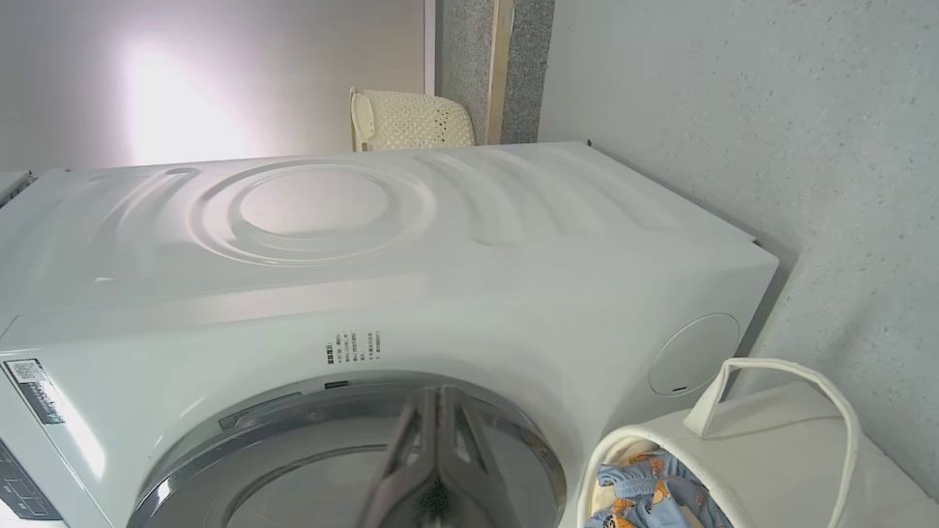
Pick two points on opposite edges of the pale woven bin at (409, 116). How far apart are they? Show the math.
Real size ≈ 24.7 cm
Edge pixels: (351, 120), (467, 114)
Size in pixels = √((467 - 351)² + (120 - 114)²) = 116 px
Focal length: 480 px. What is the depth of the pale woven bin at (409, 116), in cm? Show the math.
Depth = focal length · real size / size in pixels = 480 · 24.7 / 116 = 102.2 cm
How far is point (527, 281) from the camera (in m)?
0.419
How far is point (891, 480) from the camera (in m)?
0.381
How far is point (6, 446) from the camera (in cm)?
38.0
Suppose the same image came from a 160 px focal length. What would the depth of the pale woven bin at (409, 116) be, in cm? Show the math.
Depth = focal length · real size / size in pixels = 160 · 24.7 / 116 = 34.1 cm
